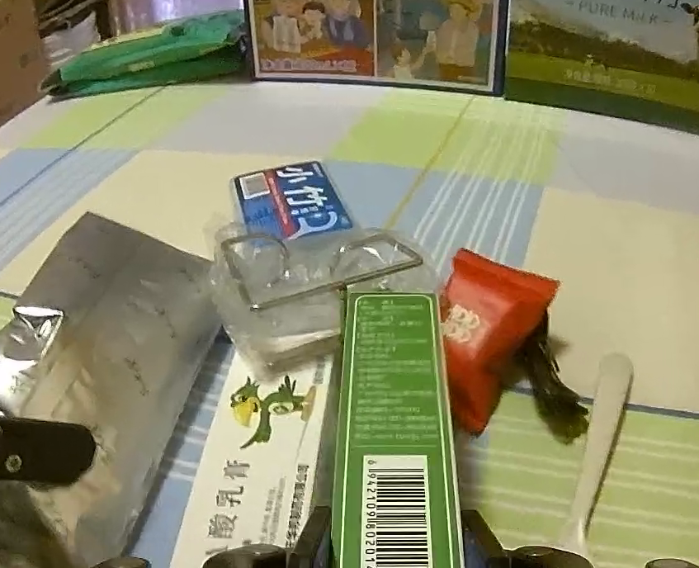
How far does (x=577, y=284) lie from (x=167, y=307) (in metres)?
0.19

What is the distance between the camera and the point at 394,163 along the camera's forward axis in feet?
1.31

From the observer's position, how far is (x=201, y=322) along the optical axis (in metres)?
0.26

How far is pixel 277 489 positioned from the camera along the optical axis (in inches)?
6.96

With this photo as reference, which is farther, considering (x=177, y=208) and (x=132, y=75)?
(x=132, y=75)

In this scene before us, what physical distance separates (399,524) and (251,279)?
137mm

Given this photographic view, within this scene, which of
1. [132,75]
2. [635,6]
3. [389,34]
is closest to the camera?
[635,6]

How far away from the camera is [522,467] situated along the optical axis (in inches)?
8.19

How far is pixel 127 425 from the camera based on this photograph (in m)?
0.20

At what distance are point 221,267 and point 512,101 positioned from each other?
13.05 inches

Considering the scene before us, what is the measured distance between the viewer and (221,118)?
0.48 metres

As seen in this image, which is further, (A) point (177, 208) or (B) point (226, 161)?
(B) point (226, 161)

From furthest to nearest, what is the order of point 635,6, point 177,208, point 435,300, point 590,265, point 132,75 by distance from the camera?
point 132,75 > point 635,6 > point 177,208 > point 590,265 > point 435,300

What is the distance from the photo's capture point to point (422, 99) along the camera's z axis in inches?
19.13

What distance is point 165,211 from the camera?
14.50 inches

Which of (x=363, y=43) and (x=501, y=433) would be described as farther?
(x=363, y=43)

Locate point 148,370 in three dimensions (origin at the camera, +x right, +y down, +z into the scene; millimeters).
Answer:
(-74, 30, 218)

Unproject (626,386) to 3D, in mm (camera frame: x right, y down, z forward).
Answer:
(112, 39, 230)

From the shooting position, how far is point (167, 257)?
0.868 feet

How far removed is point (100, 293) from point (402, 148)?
251mm

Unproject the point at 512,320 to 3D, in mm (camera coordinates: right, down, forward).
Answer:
(63, 13, 233)

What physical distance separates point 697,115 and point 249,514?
45.5 cm

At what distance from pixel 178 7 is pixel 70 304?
151.4 cm
